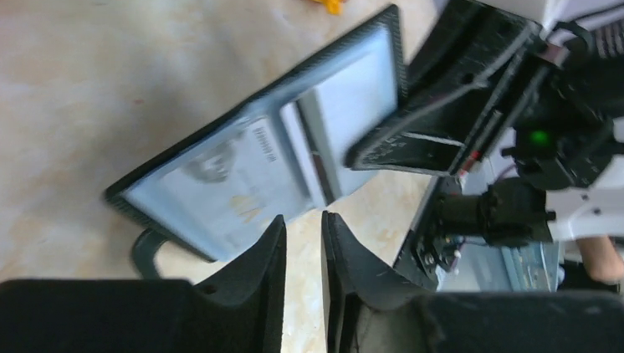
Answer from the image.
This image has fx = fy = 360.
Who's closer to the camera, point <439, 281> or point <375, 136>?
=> Point <375, 136>.
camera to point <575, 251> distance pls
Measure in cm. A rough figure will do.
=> Around 133cm.
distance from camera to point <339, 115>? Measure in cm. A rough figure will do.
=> Around 18cm.
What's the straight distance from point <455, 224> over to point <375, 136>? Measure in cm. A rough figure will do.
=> Around 36cm.
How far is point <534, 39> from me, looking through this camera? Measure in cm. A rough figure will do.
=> Around 20cm.
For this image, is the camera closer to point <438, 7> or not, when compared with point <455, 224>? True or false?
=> False.
